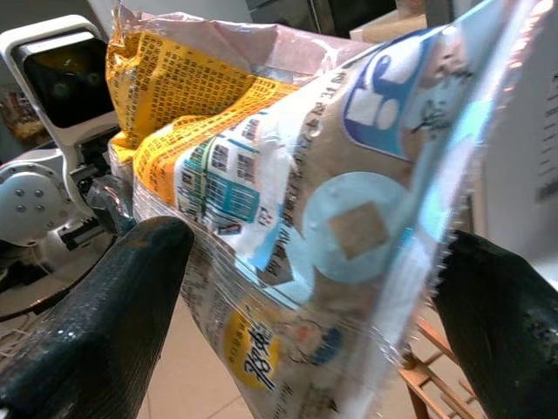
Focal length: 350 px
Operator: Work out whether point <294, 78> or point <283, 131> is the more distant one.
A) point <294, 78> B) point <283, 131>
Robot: A)
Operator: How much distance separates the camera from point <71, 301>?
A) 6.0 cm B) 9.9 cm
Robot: A)
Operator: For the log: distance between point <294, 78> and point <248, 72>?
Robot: 1.8 cm
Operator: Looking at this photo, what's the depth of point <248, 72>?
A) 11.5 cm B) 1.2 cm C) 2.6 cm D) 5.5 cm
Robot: A)
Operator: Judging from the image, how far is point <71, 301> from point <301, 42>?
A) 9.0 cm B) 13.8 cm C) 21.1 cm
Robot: A)
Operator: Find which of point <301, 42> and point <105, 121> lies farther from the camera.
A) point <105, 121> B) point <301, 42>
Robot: A)
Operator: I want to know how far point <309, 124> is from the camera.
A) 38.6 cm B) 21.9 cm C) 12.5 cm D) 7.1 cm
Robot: D)
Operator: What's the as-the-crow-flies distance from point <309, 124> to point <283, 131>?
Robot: 0.7 cm
